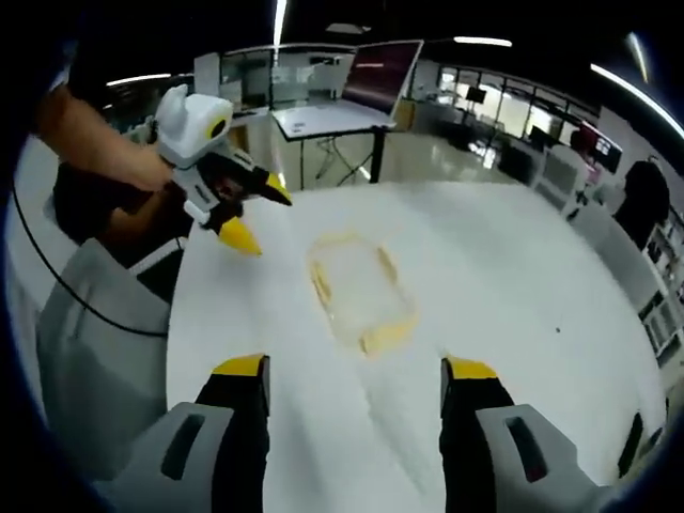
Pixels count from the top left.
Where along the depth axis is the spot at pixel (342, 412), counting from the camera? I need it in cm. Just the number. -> 19
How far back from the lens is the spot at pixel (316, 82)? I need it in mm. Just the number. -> 3881
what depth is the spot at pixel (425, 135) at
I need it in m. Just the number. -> 4.07
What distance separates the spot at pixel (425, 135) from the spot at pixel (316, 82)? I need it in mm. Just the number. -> 2689
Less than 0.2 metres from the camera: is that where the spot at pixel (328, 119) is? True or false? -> false
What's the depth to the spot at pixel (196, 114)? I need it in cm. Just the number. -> 14
